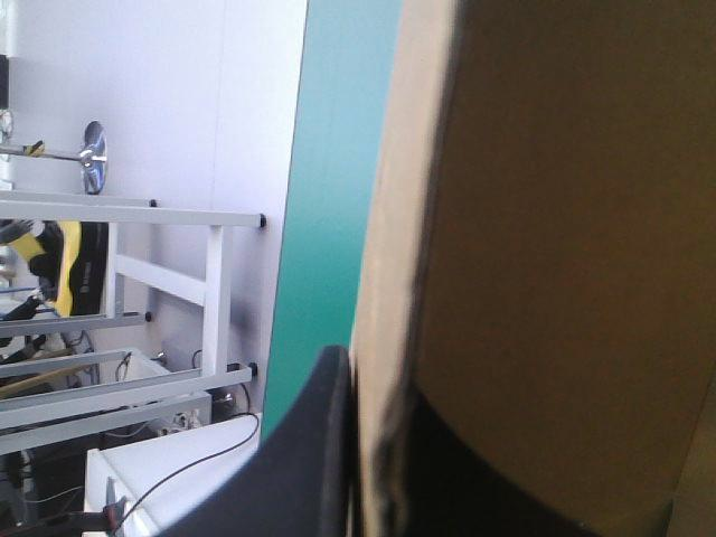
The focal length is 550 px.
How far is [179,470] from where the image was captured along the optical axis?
1.511m

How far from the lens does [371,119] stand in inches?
16.18

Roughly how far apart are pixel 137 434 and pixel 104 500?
704 mm

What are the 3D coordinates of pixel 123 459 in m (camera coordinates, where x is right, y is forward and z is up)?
(-0.636, 1.544, -0.604)

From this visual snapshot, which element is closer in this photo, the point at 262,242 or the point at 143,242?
the point at 262,242

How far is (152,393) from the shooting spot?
5.965ft

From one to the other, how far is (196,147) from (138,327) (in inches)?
39.15

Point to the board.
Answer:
[559,224]

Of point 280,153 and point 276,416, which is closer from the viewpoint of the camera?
point 276,416

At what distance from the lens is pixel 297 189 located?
0.481 meters

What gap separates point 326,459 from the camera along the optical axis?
0.246 ft

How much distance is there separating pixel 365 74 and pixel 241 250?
5.643 ft

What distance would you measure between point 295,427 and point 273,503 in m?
0.020

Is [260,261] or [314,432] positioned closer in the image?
[314,432]

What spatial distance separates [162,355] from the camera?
253.2cm

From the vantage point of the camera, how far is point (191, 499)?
140.5cm

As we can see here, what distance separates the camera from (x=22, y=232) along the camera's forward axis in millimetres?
3621

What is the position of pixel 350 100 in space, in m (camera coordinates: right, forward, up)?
(-0.002, 0.429, 0.109)
